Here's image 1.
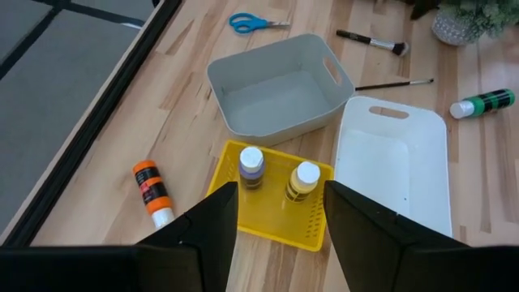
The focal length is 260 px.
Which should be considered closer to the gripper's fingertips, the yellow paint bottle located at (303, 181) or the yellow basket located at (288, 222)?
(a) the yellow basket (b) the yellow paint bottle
b
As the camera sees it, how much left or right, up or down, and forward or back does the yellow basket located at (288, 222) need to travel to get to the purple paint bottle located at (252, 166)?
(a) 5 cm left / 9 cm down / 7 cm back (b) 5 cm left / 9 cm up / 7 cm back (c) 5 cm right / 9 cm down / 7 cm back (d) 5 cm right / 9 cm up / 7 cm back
b
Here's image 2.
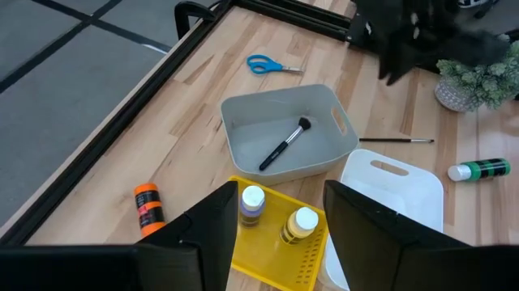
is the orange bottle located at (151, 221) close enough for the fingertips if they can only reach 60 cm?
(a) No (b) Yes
b
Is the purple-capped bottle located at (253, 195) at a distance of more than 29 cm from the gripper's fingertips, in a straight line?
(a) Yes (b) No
b
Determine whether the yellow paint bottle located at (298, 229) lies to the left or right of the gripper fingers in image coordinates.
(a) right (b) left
a
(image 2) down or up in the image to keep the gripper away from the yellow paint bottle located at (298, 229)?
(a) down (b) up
b
